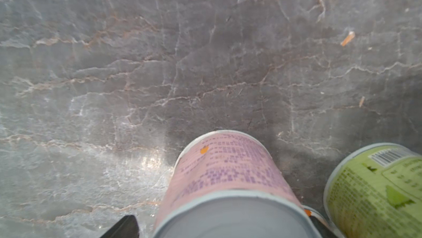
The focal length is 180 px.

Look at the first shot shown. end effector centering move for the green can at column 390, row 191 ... 94 mm right / 14 mm up.
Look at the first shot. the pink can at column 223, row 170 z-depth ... 75 mm.
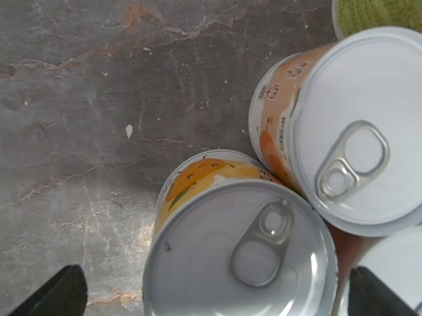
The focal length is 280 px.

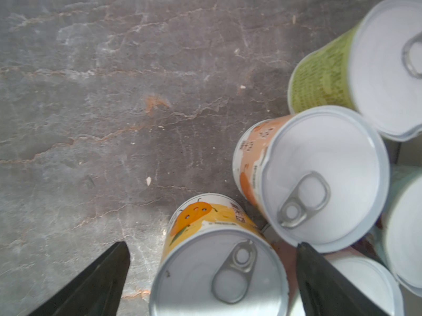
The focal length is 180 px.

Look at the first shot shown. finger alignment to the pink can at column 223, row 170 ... 4 mm right / 38 mm up.
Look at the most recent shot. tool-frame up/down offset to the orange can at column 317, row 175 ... 34 mm up.
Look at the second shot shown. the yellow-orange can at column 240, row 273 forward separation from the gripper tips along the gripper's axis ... 8 mm.
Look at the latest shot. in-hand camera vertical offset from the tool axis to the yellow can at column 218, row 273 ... 6 mm down.
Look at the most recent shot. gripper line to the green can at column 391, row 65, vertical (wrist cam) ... 84 mm up.
